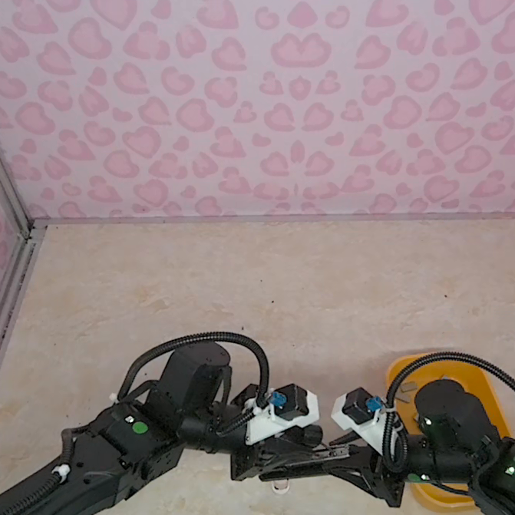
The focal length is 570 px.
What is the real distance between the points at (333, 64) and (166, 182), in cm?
42.1
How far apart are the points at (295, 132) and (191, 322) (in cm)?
41.5
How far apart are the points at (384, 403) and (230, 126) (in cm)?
64.1
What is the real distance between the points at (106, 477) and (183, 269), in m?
0.655
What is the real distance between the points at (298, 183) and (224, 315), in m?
0.327
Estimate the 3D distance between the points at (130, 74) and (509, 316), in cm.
82.1
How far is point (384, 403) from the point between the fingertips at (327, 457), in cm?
15.4
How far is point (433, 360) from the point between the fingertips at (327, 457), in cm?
21.8
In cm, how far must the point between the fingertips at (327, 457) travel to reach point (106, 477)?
34.0
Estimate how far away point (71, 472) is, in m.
0.520
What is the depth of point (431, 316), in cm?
108.1
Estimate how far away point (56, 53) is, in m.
0.982
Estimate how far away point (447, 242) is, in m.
1.201
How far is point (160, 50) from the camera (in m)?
0.984
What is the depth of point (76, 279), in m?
1.151
